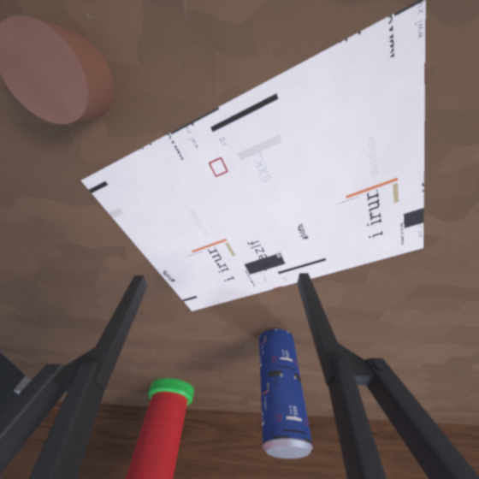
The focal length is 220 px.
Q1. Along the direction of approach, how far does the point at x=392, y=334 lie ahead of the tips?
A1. 0.077 metres

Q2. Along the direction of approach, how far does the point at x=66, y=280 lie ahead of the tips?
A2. 0.109 metres

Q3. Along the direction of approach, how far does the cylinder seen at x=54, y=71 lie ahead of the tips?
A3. 0.083 metres

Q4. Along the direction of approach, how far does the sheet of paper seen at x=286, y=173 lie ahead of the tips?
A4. 0.103 metres

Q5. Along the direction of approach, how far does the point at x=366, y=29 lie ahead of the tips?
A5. 0.107 metres

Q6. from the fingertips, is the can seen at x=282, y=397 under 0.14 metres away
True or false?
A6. False

